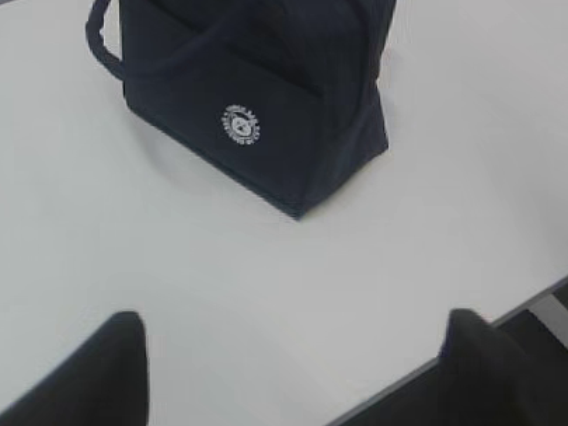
* **camera-to-point at (481, 276) distance (cm):** 52.2
* **depth reading for the point at (516, 62) (cm):** 67.6
* **nearer to lens (the point at (551, 409) / the point at (164, 206)):** point at (551, 409)
* **the point at (215, 245) depth value (cm):** 53.8
* **camera depth of the point at (303, 411) (cm):** 45.8
* **camera range to the point at (236, 299) (cm):** 50.9
* **distance between the point at (164, 206) and the point at (236, 299) (cm):** 10.7
* **estimated 3D distance, the point at (516, 62) to the point at (303, 411) (cm):** 41.4
